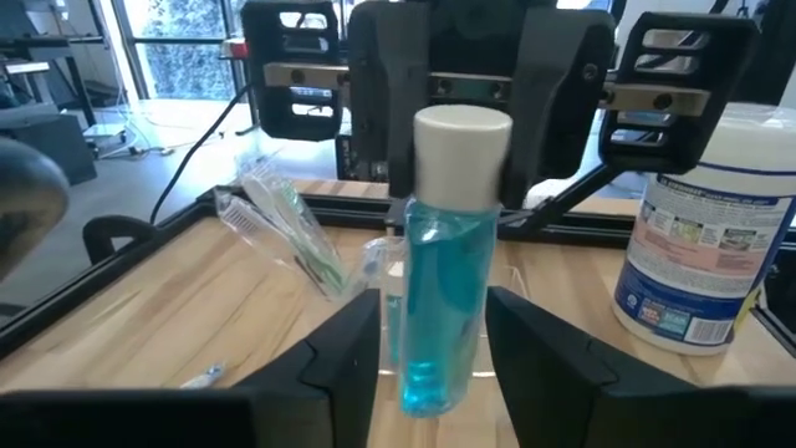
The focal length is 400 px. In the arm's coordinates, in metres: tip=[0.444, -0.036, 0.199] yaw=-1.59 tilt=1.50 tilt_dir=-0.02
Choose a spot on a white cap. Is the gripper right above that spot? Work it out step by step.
White cap: at (463, 132)
Where the gripper would land: (437, 298)
Error right in the picture ≈ 0.005 m
Error up in the picture ≈ 0.006 m
Picture right, in the arm's axes = (cos(yaw), sin(yaw)) = (cos(-1.59), sin(-1.59)) = (-0.019, -1.000)
Picture up, in the arm's axes = (-sin(yaw), cos(yaw)) = (1.000, -0.019)
Move = error right × picture right + error up × picture up = 0.005 × (-0.019, -1.000) + 0.006 × (1.000, -0.019) = (0.006, -0.005) m
New position = tip + move = (0.444, -0.036) + (0.006, -0.005) = (0.450, -0.041) m
Distance to move = √(0.006² + (-0.005)²) = 0.008 m
Lined up (within 0.02 m)? 0.008 < 0.02, so yes
